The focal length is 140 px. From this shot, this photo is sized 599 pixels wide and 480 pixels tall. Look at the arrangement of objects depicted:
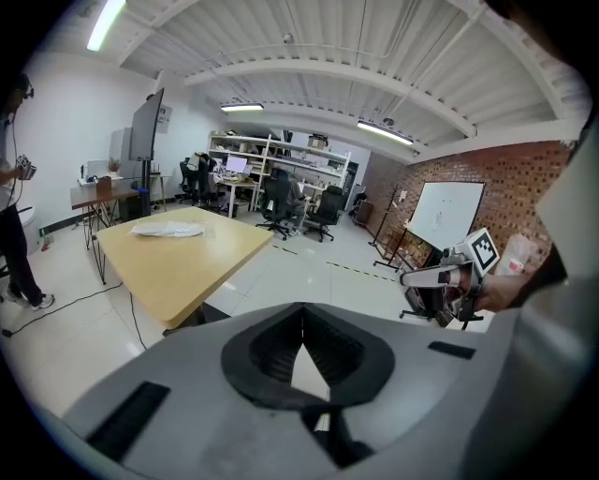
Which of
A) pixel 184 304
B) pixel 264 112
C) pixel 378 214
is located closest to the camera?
pixel 184 304

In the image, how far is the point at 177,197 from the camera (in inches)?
110.50

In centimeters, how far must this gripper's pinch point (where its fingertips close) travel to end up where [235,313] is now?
115.2

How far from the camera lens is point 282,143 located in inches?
117.39

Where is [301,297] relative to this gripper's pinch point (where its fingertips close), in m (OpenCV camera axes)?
(0.002, 0.570, 1.239)

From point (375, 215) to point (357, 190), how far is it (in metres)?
1.701

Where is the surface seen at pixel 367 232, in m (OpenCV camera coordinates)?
(2.443, -0.127, 4.915)

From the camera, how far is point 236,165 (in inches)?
117.40

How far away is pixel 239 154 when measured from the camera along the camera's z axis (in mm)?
3221

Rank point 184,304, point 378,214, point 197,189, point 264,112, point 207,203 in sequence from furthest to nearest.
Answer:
point 378,214 > point 264,112 > point 207,203 > point 197,189 > point 184,304

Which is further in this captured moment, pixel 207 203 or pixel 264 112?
pixel 264 112

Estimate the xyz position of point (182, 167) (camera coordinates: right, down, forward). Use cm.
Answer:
(-270.3, -155.2, 247.4)

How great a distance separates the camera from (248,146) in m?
3.538

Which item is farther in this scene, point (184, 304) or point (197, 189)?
point (197, 189)

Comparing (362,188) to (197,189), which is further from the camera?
(362,188)

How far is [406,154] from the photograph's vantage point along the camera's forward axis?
282.0 cm

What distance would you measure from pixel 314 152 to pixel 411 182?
8.409ft

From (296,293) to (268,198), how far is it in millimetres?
1569

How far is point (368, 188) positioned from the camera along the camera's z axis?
591.3 cm

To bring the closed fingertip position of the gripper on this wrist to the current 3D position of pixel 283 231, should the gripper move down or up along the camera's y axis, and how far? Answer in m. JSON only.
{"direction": "up", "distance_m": 0.141}

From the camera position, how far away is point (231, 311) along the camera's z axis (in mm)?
976

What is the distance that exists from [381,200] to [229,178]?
4755 millimetres

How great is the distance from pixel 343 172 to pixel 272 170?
170.5 cm

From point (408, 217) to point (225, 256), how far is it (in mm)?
3687

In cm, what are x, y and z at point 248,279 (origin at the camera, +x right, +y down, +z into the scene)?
(-53.8, 45.6, 136.8)

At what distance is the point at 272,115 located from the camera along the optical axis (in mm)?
3163

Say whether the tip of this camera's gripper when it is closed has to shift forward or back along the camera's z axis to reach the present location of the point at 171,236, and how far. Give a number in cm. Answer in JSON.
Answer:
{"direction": "forward", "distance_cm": 31.9}
